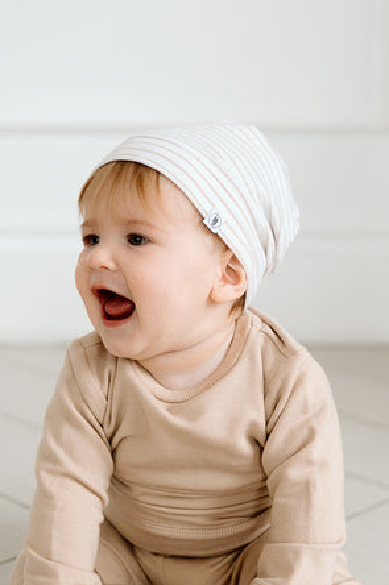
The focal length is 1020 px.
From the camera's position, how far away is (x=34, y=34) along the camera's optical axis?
190 cm

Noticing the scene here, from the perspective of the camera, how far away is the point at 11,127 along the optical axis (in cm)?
193

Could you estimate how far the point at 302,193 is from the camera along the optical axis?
6.36ft

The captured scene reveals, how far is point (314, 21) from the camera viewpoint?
1894 millimetres

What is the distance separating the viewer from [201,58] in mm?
1910

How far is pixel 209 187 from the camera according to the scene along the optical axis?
33.1 inches

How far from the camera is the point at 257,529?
94cm

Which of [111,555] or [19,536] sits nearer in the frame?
[111,555]

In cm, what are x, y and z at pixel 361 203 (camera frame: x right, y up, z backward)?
(32, 17, -195)

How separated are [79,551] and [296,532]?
0.60 feet

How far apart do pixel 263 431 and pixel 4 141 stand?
1206 millimetres

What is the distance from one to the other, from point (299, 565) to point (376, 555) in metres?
0.32

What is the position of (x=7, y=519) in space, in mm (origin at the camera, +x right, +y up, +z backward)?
(-223, -271, -1198)

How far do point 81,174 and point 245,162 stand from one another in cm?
111

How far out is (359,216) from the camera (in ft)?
6.40

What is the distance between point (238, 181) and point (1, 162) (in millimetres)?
1171

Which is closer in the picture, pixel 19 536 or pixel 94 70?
pixel 19 536

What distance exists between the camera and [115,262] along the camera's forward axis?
32.9 inches

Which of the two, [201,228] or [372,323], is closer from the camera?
[201,228]

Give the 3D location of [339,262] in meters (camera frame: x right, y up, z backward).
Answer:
(0.28, 0.06, -1.96)

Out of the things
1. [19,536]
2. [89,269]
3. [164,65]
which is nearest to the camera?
[89,269]

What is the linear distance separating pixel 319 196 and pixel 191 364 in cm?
109

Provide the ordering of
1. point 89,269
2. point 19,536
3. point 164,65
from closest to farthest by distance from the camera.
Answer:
point 89,269 < point 19,536 < point 164,65
